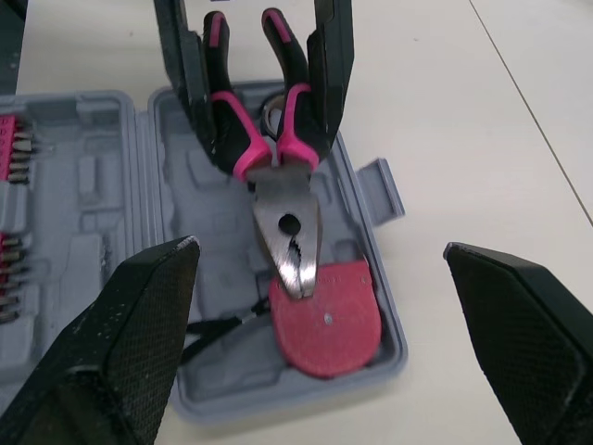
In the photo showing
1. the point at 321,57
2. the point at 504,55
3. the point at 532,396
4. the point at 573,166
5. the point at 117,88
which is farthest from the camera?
the point at 504,55

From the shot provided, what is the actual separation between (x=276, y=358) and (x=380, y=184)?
0.114 metres

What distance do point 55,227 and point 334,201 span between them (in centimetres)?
16.1

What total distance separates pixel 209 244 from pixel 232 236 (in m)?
0.013

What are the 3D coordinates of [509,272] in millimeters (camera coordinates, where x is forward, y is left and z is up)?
(73, -43, -10)

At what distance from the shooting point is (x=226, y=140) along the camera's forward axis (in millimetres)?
149

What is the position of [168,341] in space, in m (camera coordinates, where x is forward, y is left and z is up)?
(0.076, 0.027, -0.025)

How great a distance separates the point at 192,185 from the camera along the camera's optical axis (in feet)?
0.722

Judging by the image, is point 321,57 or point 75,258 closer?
point 321,57

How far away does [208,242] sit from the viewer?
20.7 cm

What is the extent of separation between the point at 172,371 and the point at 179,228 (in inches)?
5.46

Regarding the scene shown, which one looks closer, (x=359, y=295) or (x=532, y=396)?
(x=532, y=396)

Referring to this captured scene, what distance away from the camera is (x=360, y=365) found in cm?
18.2

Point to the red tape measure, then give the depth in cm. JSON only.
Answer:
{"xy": [325, 319], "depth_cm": 18.6}

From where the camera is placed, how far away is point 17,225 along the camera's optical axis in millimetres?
193

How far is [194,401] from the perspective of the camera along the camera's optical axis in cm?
17.0

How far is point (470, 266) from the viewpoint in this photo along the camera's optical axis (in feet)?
0.292

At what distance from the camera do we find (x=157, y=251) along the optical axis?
8.2 cm
